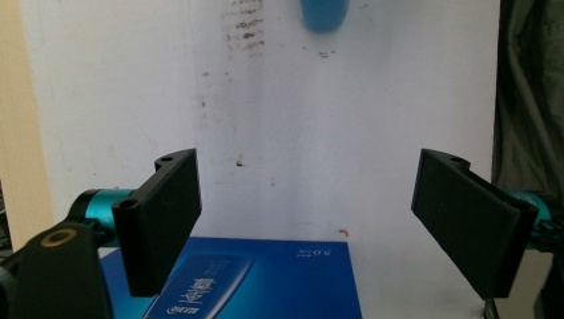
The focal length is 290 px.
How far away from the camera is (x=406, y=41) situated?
28.1 cm

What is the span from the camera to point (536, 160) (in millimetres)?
309

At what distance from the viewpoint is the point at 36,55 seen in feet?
1.094

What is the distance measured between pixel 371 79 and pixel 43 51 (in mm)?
372

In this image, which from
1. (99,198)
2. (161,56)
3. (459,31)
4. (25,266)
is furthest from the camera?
(161,56)

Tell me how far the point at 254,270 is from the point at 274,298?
45 mm

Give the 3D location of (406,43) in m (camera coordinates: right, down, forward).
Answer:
(0.123, -0.113, 0.281)

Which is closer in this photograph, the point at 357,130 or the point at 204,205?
the point at 357,130

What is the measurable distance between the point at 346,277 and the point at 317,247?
0.061 metres

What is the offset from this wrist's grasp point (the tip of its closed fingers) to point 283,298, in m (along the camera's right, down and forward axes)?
(-0.008, 0.098, 0.102)

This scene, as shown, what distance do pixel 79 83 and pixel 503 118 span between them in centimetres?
48.3

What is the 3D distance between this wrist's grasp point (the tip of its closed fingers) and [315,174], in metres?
0.197

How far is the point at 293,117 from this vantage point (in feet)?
0.995

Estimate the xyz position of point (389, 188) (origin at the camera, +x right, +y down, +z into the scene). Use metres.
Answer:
(0.113, 0.031, 0.299)

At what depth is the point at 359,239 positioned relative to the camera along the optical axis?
12.19 inches

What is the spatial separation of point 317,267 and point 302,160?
0.109 metres

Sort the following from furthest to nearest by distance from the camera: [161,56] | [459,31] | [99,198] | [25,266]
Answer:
1. [161,56]
2. [459,31]
3. [99,198]
4. [25,266]

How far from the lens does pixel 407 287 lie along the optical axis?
30.9 cm

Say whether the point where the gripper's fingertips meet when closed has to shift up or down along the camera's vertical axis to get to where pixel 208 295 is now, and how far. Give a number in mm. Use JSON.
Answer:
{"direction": "down", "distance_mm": 98}

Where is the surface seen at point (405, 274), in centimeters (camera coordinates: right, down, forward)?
(13.4, 12.4, 30.7)

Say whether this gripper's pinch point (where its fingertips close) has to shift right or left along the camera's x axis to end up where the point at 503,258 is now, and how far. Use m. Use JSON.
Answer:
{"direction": "right", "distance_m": 0.041}

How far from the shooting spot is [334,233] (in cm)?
31.2

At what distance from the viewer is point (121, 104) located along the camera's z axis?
327 mm

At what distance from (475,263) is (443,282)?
0.279m

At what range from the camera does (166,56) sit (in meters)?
0.313

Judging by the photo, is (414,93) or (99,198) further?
(414,93)

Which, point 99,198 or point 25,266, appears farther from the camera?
point 99,198
